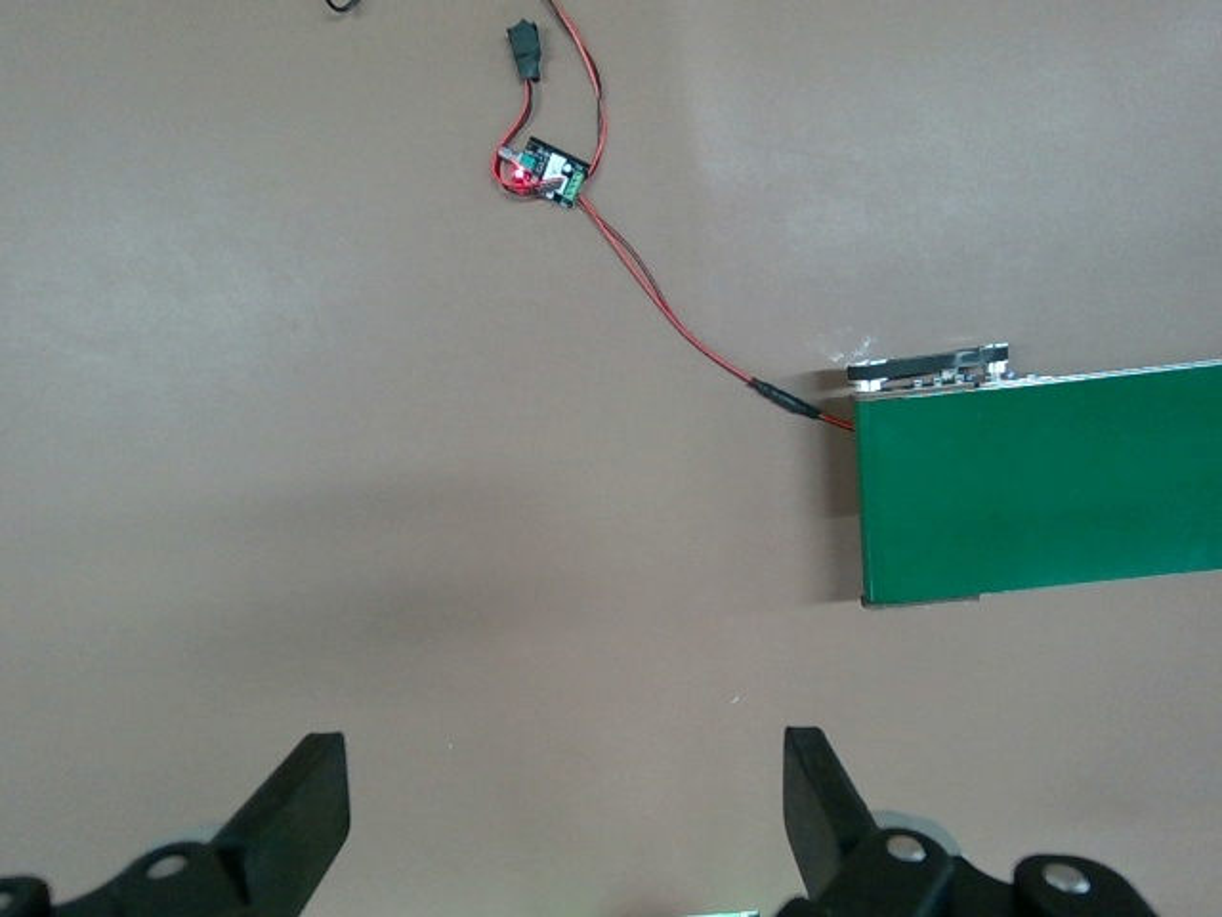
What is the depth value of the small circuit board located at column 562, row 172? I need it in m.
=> 0.541 m
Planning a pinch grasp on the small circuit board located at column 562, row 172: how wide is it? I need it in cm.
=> 3.3 cm
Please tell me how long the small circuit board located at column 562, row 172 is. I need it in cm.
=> 5.0 cm
